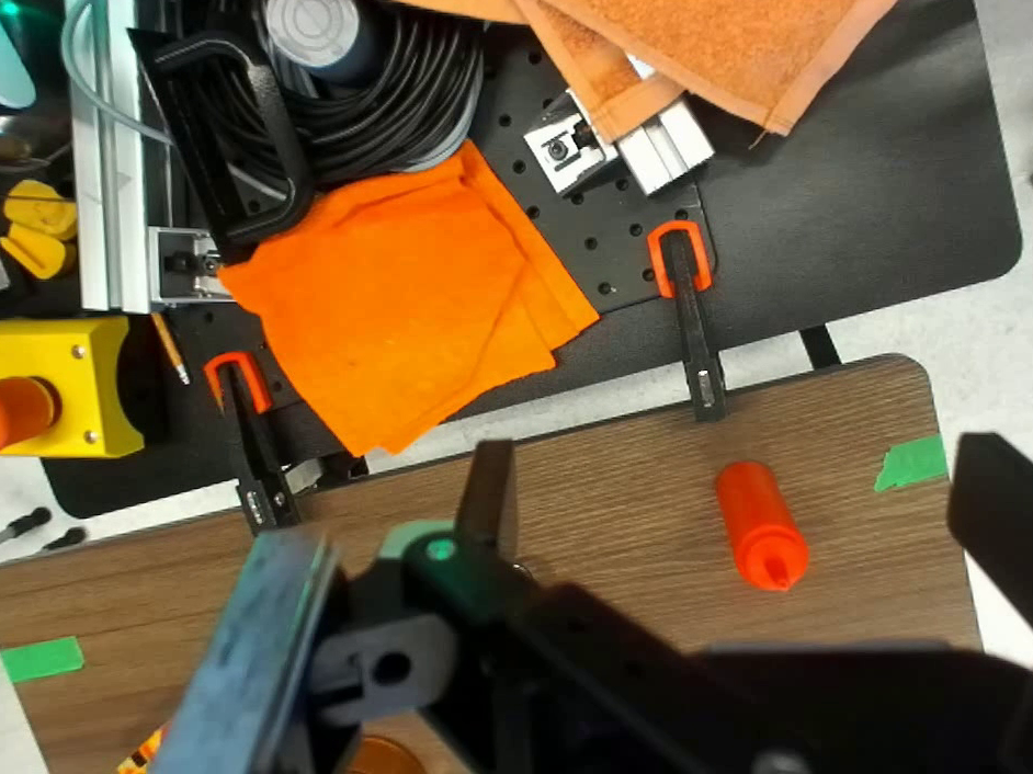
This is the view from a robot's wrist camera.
The true width of the upright red squeeze bottle is 34 mm.
